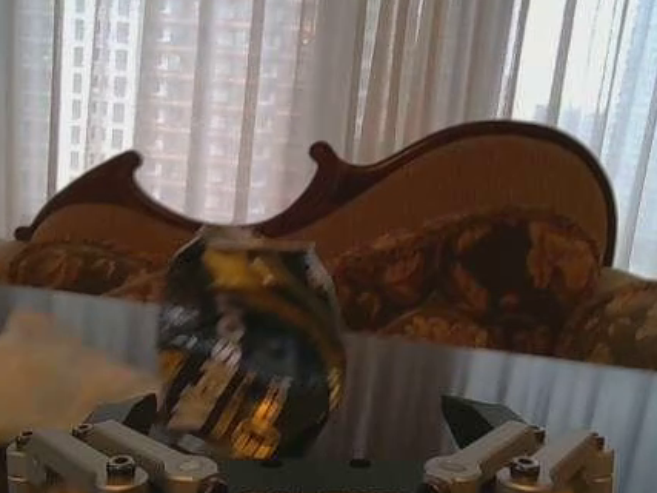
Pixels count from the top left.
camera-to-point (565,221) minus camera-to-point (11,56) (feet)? Roughly -2.7 feet.
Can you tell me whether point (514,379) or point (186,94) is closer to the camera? Point (514,379).
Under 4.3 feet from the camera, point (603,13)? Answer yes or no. No.
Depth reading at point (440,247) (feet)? Roughly 4.7 feet.
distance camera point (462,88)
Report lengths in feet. Roughly 7.3 feet.
